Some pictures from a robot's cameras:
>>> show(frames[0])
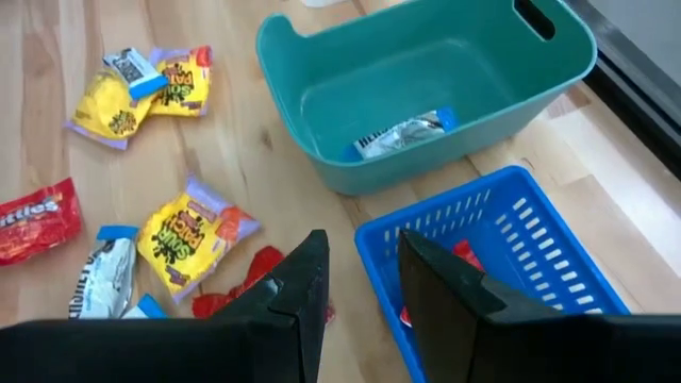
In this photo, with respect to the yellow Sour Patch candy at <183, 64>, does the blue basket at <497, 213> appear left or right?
right
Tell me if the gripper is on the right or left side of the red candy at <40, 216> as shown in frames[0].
right
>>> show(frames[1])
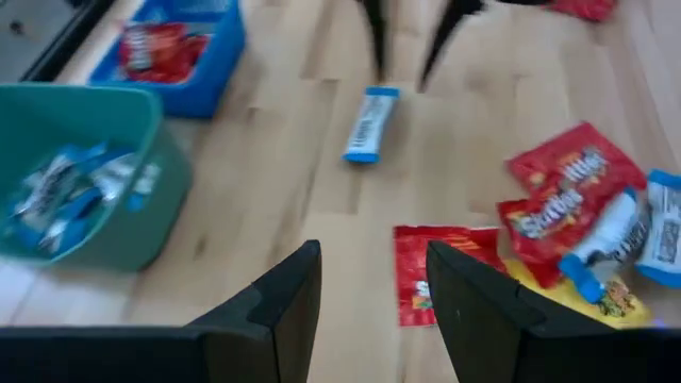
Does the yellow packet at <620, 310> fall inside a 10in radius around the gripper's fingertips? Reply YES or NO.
YES
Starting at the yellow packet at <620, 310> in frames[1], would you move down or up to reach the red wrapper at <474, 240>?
up
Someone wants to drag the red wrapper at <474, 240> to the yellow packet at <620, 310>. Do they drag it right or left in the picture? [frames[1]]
right
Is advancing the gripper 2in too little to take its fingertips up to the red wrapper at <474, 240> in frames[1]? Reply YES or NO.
YES
